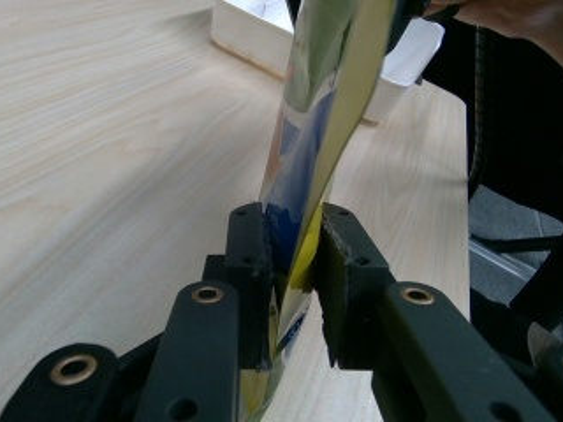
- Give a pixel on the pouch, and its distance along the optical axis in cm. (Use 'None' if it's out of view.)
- (305, 218), 8.5 cm
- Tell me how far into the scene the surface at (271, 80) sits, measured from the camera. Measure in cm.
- About 40.4 cm
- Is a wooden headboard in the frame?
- No
